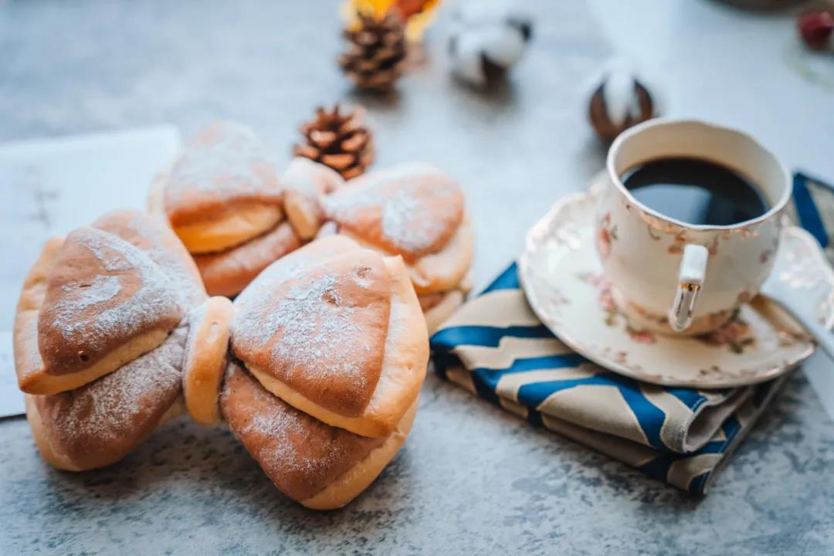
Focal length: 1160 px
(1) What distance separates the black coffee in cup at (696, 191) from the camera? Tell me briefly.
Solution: Its depth is about 0.51 m.
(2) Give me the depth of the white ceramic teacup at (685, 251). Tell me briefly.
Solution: Close to 0.46 m.
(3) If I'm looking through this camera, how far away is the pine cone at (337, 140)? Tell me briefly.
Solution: Close to 0.60 m.
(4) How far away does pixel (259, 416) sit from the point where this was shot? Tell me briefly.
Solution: 0.45 m from the camera.
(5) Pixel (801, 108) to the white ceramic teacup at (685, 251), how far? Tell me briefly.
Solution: I get 0.24 m.
